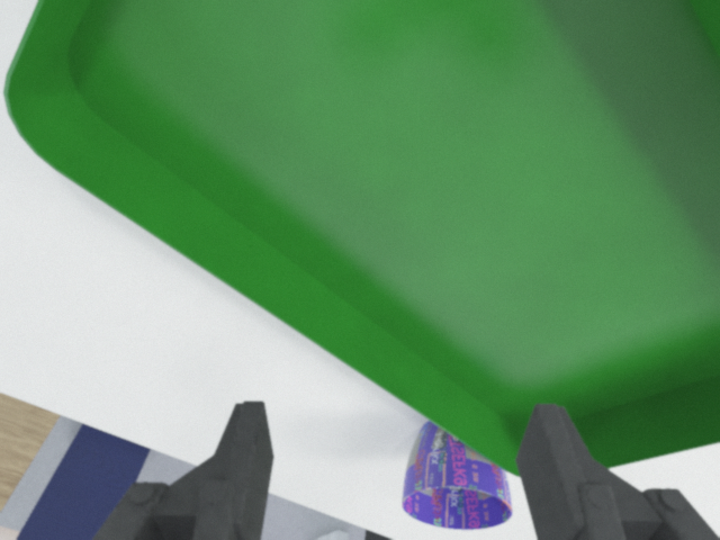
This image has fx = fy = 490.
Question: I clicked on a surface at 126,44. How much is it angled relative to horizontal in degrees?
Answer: 0

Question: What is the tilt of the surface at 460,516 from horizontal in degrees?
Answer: 88

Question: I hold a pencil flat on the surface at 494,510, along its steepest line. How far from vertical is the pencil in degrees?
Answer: 3

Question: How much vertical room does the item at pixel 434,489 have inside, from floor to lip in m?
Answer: 0.05

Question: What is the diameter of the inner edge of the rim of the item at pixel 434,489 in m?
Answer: 0.07

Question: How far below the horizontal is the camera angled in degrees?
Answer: 46

